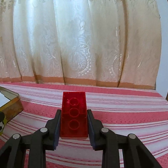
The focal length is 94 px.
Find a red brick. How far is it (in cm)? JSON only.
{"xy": [74, 115], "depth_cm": 10.9}
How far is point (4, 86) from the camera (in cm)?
42.8
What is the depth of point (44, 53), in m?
0.388
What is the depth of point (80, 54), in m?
0.379
